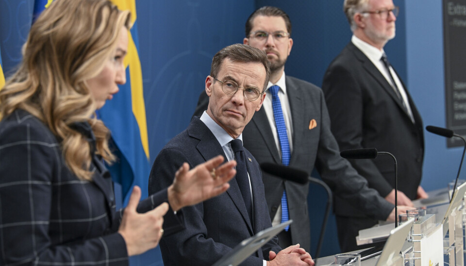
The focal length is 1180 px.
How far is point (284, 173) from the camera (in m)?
2.331
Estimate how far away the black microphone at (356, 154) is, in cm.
272.0
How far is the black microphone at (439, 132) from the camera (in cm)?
302.8
